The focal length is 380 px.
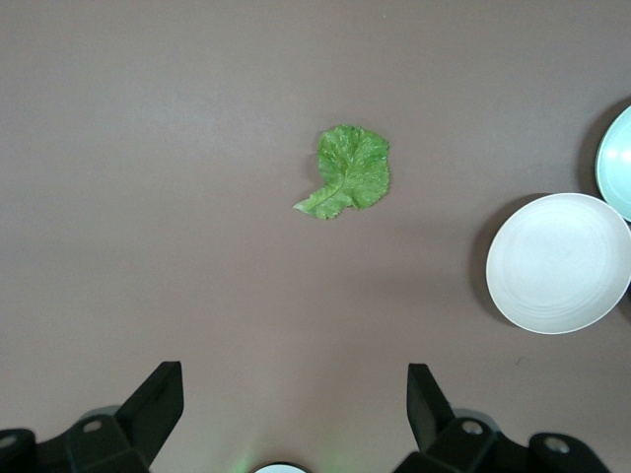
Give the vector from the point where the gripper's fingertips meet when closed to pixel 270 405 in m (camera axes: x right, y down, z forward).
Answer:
(-0.075, 0.232, 0.515)

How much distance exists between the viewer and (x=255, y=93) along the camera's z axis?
57.9 centimetres

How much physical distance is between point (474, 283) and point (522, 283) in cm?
7.3

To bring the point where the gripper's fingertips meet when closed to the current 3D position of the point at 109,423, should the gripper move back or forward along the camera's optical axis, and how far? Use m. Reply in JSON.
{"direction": "back", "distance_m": 0.056}

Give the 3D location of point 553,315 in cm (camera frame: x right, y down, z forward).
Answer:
(38.0, 12.1, 61.3)

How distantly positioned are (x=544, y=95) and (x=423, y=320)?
0.394 m

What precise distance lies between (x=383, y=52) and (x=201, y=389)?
0.634 m

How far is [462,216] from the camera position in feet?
1.980

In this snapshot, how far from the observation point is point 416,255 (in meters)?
0.618

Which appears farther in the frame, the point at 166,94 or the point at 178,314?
the point at 178,314

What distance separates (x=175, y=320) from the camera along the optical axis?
0.655m

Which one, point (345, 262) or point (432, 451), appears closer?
point (432, 451)

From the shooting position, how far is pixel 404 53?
22.09 inches

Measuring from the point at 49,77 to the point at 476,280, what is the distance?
74.5 centimetres

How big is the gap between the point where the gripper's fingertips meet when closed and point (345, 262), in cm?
46.5

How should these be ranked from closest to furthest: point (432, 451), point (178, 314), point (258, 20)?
point (432, 451) → point (258, 20) → point (178, 314)

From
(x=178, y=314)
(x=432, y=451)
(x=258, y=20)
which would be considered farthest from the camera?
(x=178, y=314)

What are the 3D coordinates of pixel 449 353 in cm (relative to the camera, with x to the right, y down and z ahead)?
(22.2, 19.2, 64.8)

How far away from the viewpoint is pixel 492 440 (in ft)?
0.329

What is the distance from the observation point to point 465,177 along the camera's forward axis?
592 millimetres

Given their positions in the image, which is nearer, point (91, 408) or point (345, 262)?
point (345, 262)

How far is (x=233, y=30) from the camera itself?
0.563 meters

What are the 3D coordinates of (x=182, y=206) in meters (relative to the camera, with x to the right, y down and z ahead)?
(-0.219, -0.055, 0.616)

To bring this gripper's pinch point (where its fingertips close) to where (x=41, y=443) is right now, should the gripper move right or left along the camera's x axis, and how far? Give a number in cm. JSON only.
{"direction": "left", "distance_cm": 6.8}

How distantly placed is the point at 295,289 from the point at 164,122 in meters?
0.336

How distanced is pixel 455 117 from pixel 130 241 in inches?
21.81

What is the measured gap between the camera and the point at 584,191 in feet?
1.932
